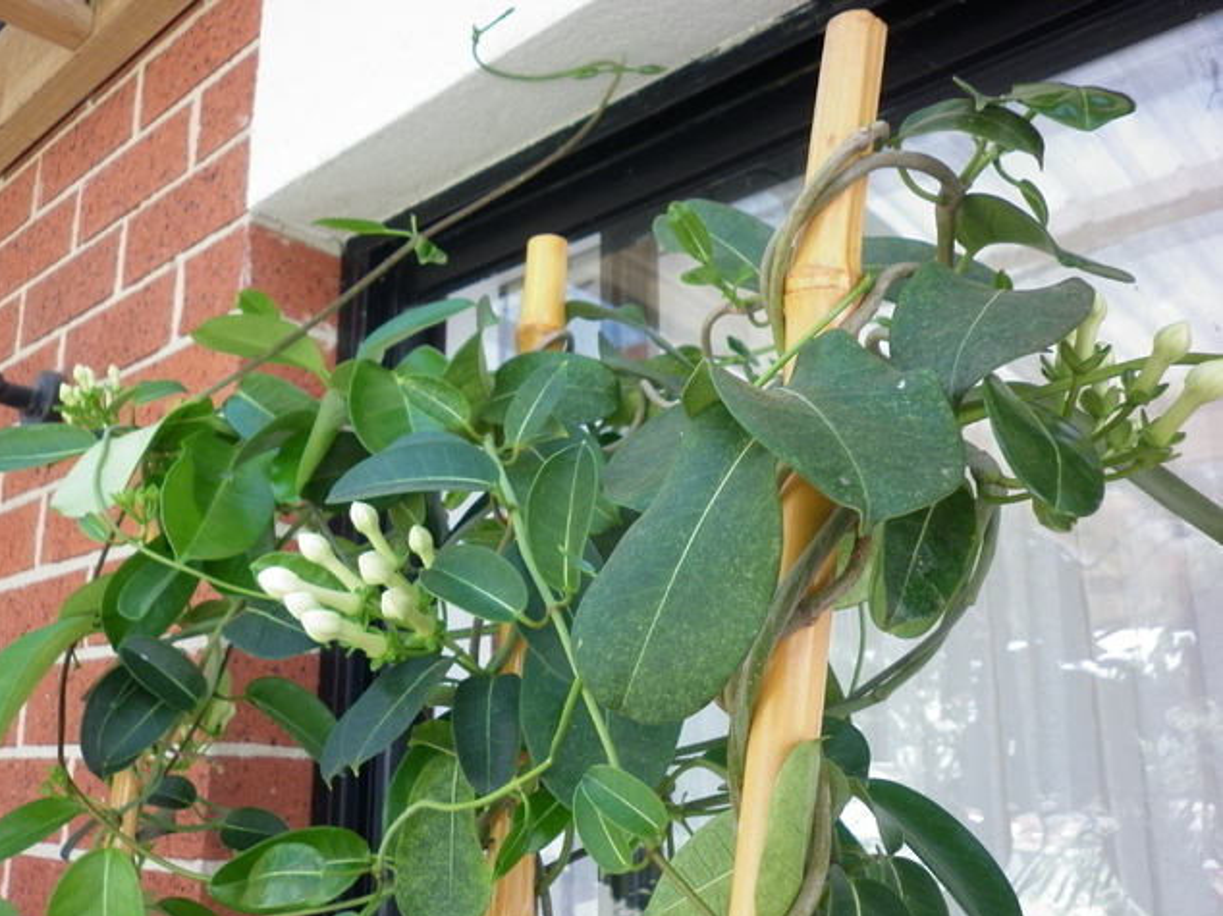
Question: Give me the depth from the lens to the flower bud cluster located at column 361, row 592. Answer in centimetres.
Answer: about 70.9cm

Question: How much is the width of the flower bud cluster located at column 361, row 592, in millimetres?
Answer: about 57mm

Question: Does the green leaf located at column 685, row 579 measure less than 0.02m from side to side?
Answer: no

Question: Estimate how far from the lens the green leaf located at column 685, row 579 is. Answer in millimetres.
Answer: about 526mm

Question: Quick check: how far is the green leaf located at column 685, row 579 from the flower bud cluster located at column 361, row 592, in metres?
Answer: about 0.219m

